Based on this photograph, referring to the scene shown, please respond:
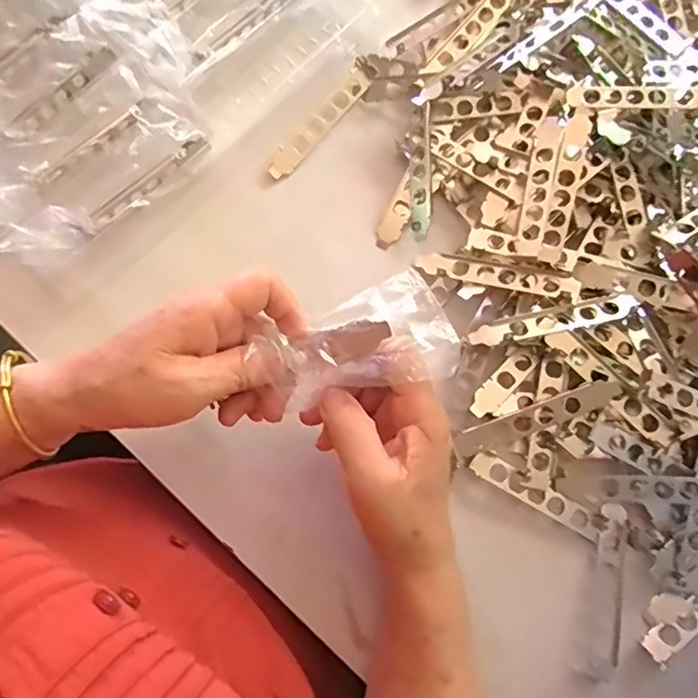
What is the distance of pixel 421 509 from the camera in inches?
11.84

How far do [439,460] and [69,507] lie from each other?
0.783 feet

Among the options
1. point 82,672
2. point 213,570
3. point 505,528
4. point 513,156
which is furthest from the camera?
point 513,156

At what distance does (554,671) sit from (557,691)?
1.2cm

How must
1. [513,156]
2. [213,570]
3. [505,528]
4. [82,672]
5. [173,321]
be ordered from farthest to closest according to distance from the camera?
1. [513,156]
2. [505,528]
3. [213,570]
4. [173,321]
5. [82,672]

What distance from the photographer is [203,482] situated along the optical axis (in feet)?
1.256

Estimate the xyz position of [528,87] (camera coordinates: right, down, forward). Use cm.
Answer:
(14.2, -20.7, 42.7)

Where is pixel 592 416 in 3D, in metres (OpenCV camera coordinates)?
(0.169, 0.047, 0.374)

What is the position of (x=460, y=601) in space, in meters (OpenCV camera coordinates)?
(0.066, 0.149, 0.319)

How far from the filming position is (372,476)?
287 millimetres

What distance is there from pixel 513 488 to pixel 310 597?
160mm

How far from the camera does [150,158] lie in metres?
0.410

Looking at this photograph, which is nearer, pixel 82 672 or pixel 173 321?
pixel 82 672

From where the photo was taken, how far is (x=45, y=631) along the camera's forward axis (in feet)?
0.674

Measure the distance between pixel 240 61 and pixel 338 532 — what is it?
1.276 ft

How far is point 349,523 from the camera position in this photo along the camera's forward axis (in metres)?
0.378

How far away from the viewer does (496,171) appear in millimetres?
417

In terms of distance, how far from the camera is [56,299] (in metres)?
0.417

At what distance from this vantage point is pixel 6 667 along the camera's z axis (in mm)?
190

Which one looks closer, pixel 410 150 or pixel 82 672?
pixel 82 672

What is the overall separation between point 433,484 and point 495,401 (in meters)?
0.102

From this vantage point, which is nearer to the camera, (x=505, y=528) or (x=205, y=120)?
(x=505, y=528)

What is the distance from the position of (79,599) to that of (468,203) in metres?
0.367
